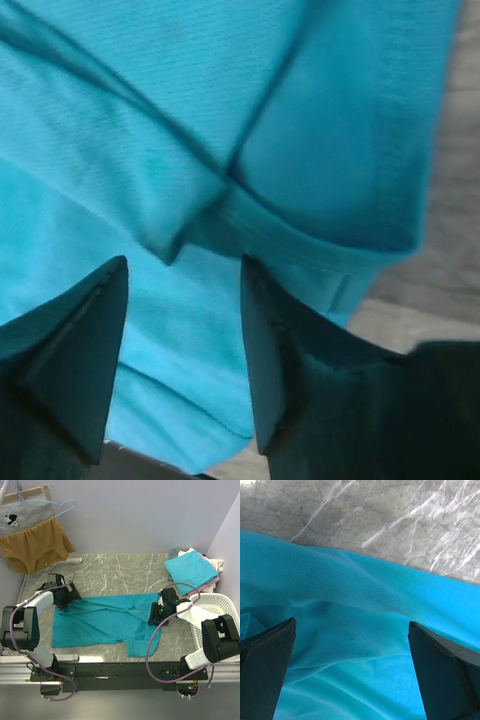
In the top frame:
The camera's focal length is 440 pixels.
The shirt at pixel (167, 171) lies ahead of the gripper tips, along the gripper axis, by 16 mm.
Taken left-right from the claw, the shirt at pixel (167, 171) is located 4 mm to the left.
